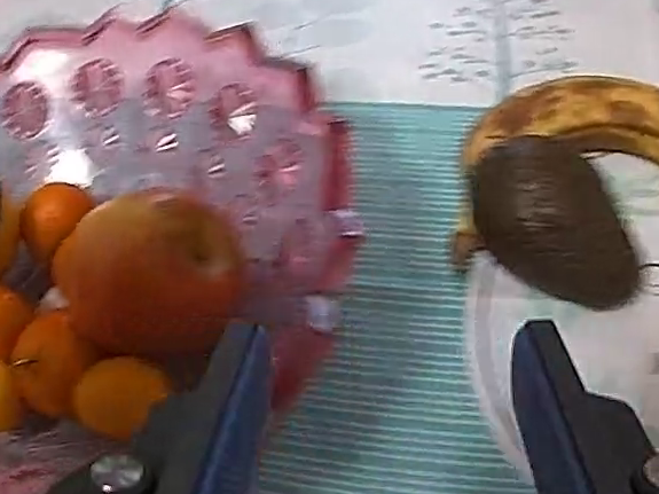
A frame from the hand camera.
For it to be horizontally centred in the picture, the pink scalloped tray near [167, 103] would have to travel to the right.
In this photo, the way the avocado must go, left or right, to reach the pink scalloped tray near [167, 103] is left.
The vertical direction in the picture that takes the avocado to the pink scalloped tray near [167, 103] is up.
